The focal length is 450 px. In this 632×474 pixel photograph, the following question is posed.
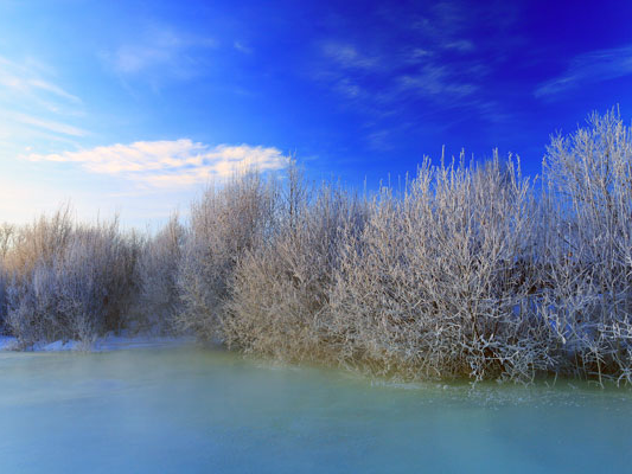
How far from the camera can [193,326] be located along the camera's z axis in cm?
1371

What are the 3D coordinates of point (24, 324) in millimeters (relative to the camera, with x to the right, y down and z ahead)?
(-9052, 2704, 13800)

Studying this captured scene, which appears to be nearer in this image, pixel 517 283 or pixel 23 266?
pixel 517 283

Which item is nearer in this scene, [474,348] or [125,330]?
[474,348]

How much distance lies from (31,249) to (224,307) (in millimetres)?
10449

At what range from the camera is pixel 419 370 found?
7.77 meters

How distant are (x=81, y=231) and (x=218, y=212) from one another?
7.26 metres

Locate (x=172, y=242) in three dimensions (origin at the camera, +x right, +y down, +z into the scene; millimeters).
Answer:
(-5742, 214, 17939)

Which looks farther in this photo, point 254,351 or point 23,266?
point 23,266

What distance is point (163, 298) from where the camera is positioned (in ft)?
52.5

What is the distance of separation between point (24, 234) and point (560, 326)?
19.9 metres

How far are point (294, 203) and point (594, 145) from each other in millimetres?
8825

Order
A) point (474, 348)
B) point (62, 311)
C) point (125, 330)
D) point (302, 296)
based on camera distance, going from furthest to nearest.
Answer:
point (125, 330) → point (62, 311) → point (302, 296) → point (474, 348)

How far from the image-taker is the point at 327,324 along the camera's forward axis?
9157 mm

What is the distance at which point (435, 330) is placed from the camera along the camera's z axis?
743cm

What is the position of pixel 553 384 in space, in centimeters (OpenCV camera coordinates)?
(395, 246, 764)

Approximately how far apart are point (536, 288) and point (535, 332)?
823 mm

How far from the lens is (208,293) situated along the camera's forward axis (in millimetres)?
13011

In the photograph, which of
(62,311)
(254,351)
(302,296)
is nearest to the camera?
(302,296)

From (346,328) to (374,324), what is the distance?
1.00 meters

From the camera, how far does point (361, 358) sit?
9.39m

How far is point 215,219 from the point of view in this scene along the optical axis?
14.9 meters

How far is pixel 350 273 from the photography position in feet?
28.4
